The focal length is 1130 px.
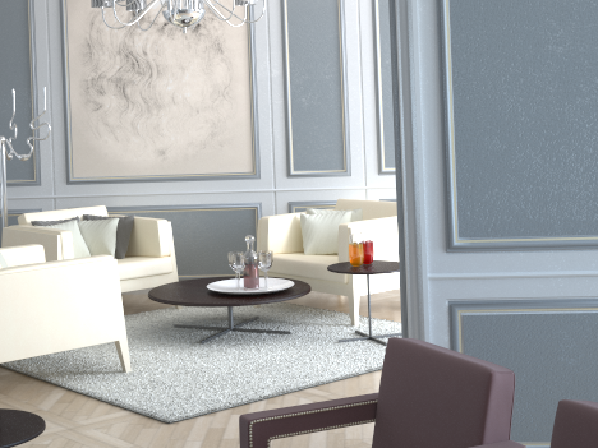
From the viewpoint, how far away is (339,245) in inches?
248

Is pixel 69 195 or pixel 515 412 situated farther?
pixel 69 195

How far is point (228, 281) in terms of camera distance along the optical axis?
6.30 metres

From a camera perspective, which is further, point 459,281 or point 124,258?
point 124,258

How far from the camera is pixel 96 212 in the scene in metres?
7.12

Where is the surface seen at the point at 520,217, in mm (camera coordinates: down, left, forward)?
(-25, -709, 3714)

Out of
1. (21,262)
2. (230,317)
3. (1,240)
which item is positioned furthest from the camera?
(1,240)

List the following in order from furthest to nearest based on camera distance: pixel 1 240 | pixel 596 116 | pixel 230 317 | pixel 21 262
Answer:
pixel 1 240, pixel 230 317, pixel 21 262, pixel 596 116

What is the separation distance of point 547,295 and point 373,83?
3.74 meters

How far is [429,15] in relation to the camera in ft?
12.0

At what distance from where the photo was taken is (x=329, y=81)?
7.31 meters

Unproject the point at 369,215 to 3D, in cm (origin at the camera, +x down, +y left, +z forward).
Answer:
(-6, -42, 686)

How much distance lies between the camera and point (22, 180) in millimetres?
7474

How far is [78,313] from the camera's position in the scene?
5.15m

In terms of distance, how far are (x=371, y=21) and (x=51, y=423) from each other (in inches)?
146

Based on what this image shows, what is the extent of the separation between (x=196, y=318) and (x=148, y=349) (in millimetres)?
779

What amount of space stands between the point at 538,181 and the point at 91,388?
233 cm

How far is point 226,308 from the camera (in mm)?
6886

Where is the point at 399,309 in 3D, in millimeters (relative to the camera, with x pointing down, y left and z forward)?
(491, -580, 6754)

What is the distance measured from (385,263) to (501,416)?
10.8 feet

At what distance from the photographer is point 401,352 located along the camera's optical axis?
295cm

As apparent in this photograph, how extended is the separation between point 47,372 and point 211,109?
2.53m

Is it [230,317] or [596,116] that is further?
[230,317]
